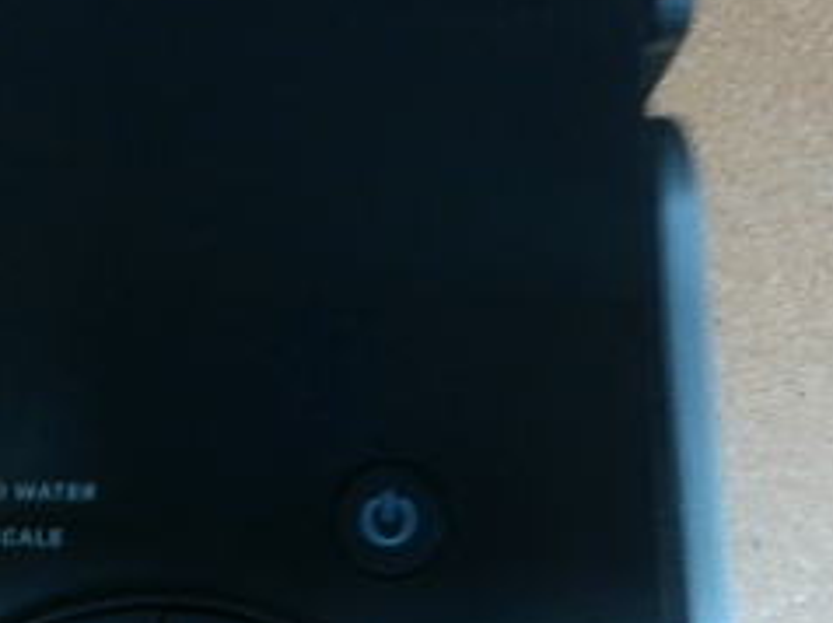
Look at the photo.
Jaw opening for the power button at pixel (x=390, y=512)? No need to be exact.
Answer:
1 centimeter
